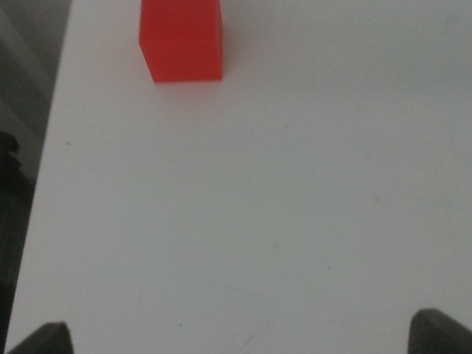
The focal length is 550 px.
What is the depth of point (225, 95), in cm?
40.8
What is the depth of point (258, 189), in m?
0.377
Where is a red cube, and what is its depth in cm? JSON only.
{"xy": [182, 29], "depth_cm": 36.6}
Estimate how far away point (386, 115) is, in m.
0.386
